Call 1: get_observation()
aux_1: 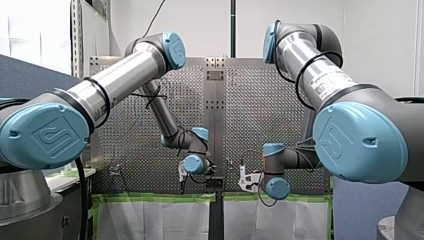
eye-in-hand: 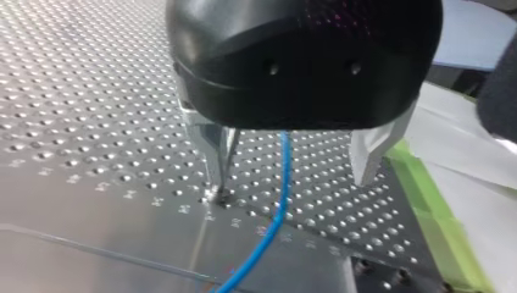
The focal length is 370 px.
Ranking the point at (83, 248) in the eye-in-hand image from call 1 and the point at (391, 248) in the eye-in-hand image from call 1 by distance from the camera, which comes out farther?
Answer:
The point at (391, 248) in the eye-in-hand image from call 1.
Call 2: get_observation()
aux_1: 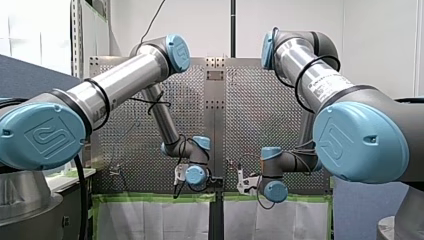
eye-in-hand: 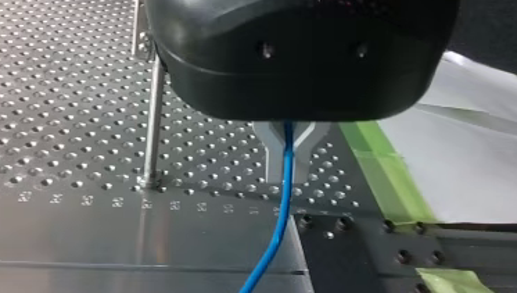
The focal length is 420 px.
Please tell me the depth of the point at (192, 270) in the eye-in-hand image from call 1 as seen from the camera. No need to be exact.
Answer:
23 centimeters.
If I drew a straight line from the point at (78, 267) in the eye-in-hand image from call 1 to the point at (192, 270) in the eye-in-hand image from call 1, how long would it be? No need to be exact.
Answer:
6 centimeters.
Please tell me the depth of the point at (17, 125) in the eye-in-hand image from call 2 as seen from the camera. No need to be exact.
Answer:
34 centimeters.
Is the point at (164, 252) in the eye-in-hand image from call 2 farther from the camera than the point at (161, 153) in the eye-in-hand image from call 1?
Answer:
Nope.
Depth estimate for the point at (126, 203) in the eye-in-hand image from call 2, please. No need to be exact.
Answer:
30 centimeters.
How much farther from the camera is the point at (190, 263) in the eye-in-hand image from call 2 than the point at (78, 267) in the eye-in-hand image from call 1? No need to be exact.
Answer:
6 centimeters.
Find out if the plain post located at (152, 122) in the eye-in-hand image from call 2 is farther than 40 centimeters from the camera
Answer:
Nope.
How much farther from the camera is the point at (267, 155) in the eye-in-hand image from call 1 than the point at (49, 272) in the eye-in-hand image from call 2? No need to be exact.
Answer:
13 centimeters.
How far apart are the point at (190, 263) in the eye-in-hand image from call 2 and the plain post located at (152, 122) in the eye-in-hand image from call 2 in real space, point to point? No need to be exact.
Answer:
10 centimeters.
